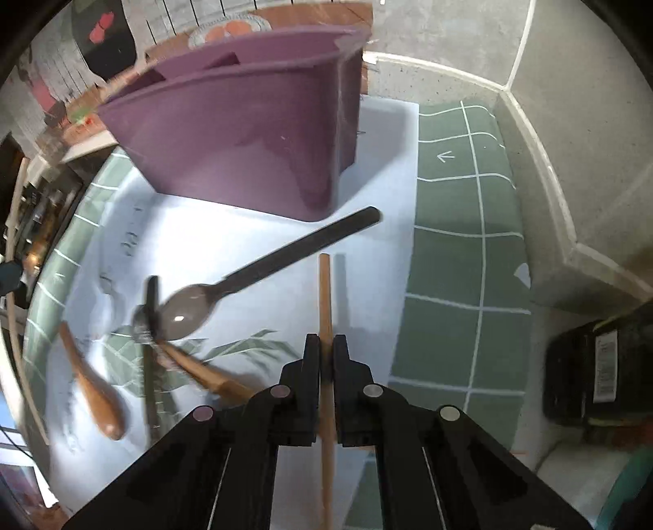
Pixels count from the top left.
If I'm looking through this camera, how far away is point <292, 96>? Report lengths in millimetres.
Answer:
around 78 millimetres
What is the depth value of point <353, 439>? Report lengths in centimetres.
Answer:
around 6.5 centimetres
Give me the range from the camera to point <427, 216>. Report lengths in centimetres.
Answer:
around 15.5 centimetres
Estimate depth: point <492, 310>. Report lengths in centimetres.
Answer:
around 12.2 centimetres
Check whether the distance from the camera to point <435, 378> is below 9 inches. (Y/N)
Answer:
Y
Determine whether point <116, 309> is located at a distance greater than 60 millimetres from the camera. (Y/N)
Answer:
Y
